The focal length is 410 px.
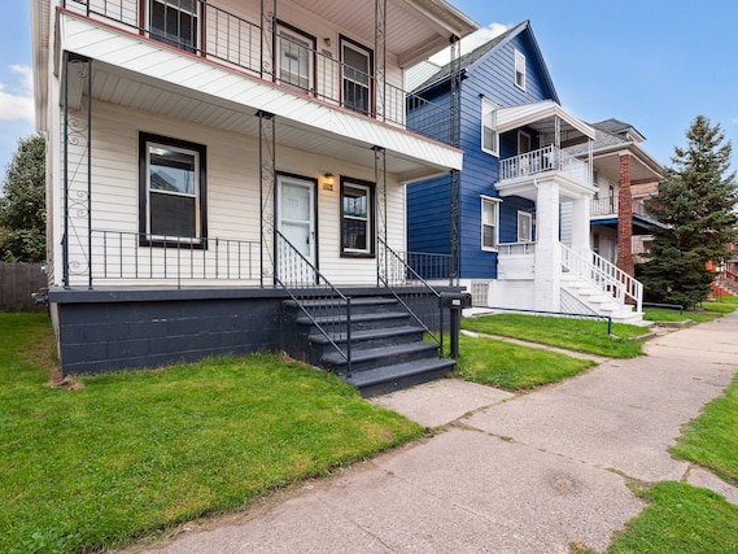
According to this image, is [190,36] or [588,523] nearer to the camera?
[588,523]

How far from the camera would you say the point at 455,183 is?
12005mm

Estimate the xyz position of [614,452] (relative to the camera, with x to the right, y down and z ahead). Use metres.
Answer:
(1.97, 1.41, 3.27)

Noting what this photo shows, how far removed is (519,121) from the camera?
1332cm

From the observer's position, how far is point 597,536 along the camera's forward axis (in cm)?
217

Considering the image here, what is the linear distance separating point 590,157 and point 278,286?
43.3 feet

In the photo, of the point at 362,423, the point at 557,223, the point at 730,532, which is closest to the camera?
the point at 730,532

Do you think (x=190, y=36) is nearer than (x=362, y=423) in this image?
No

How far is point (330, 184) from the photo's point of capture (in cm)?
838

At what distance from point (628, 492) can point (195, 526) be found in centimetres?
267

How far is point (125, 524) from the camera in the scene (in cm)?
211

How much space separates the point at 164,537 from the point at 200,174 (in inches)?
228

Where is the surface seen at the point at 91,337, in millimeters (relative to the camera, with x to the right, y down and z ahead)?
(-3166, 696, 4610)

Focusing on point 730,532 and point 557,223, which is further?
point 557,223

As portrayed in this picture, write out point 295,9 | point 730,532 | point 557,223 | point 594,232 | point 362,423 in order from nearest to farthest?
point 730,532, point 362,423, point 295,9, point 557,223, point 594,232

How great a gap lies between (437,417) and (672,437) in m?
2.04

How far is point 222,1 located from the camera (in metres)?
7.00

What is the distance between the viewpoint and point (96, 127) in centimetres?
581

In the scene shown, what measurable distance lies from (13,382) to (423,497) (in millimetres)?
4663

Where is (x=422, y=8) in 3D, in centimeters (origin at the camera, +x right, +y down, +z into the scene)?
(105, -532, 804)

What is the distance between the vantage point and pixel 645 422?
3991mm

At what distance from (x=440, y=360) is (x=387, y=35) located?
7310mm

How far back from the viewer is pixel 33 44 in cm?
876
